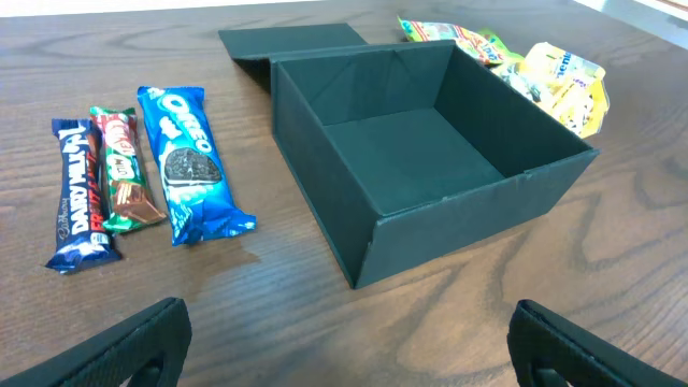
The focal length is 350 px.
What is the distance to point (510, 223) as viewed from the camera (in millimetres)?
292

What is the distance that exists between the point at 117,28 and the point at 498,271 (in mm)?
539

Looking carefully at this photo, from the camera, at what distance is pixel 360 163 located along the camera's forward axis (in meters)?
0.33

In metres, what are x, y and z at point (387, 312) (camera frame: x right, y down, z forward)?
(0.028, 0.080, 0.237)

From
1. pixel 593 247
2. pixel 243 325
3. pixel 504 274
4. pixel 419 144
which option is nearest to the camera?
pixel 243 325

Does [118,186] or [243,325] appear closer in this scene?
[243,325]

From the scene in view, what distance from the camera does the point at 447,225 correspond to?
9.35 inches

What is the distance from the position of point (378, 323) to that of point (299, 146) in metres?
0.15

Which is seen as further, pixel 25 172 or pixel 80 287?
pixel 25 172

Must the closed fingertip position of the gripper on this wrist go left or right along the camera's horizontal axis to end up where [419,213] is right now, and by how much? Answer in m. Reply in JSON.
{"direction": "right", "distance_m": 0.044}

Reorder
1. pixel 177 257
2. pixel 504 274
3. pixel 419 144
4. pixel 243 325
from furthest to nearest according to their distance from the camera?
pixel 419 144
pixel 504 274
pixel 177 257
pixel 243 325

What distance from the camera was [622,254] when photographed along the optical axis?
0.30 m

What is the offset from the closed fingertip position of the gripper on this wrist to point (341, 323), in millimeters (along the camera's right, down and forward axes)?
(-2, 50, 132)

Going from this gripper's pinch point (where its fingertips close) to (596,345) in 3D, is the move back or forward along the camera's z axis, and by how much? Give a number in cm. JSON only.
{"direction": "back", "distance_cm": 2.8}

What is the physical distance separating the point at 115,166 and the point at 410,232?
0.22m

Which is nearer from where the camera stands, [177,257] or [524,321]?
[524,321]

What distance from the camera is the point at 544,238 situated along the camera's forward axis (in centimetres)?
30.2

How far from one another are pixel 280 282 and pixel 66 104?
0.29 m

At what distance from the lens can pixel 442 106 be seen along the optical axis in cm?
39.8

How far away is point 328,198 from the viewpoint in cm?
24.8

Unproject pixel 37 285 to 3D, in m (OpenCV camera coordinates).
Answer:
(-0.195, 0.057, 0.218)

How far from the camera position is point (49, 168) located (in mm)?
282

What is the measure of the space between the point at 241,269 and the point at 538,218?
10.25 inches

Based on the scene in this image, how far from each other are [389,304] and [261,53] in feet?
1.21

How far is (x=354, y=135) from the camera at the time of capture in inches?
14.14

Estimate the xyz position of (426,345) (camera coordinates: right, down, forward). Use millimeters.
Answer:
(52, 98, 225)

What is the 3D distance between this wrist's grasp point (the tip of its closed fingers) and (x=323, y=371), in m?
0.13
